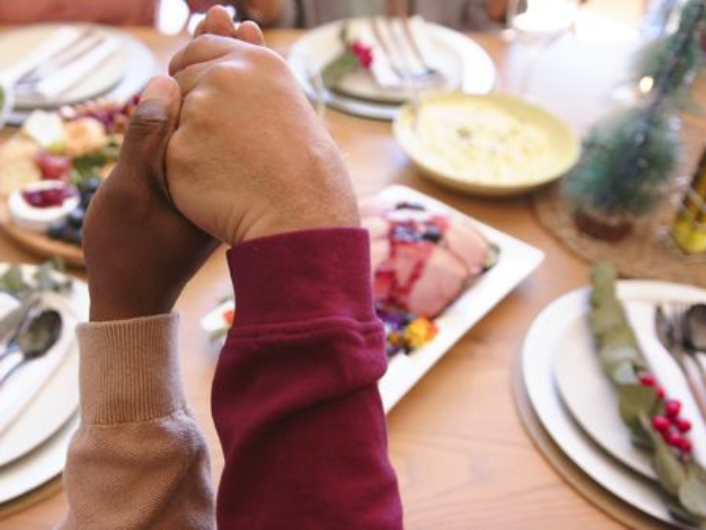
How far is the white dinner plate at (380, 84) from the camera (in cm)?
134.5
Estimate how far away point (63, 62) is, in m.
1.34
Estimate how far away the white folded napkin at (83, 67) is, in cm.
133.1
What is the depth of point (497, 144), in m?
1.12
